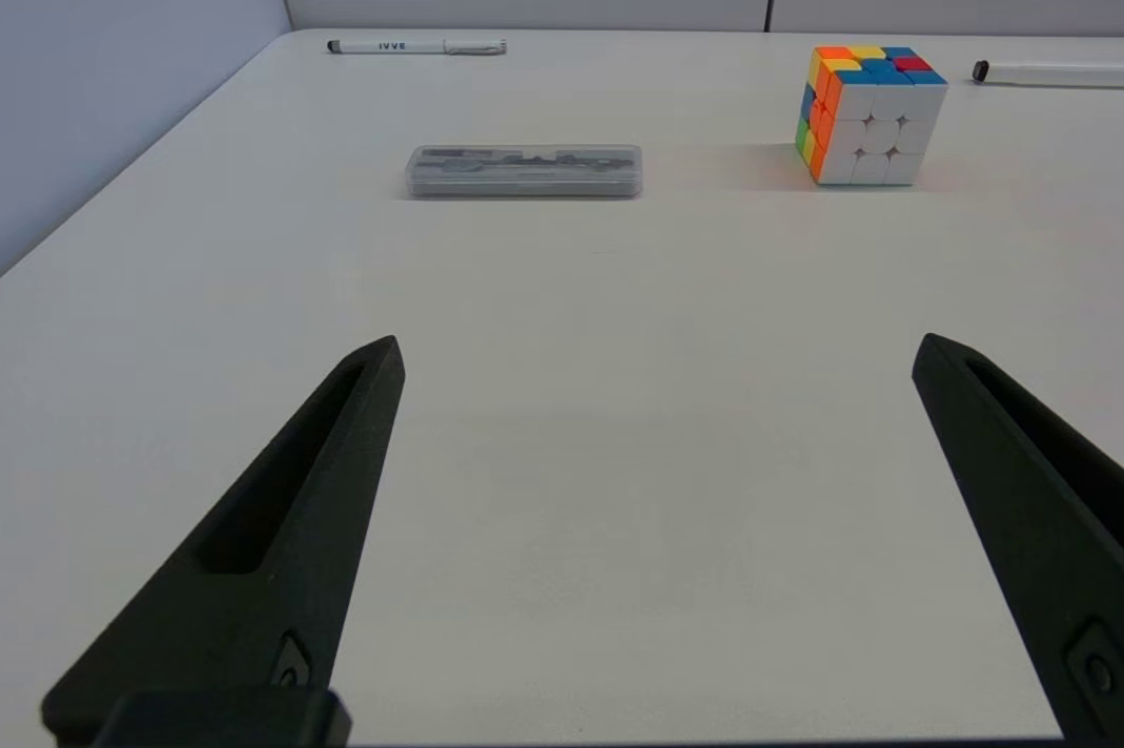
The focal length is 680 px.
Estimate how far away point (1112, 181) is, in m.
0.377
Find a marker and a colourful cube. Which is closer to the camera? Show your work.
Marker: pixel (1029, 75), depth ≈ 48.7 cm
Colourful cube: pixel (875, 92), depth ≈ 33.7 cm
Comparison: 33.7 < 48.7
Closer: colourful cube
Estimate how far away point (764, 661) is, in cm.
17.6
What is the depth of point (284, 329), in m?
0.280
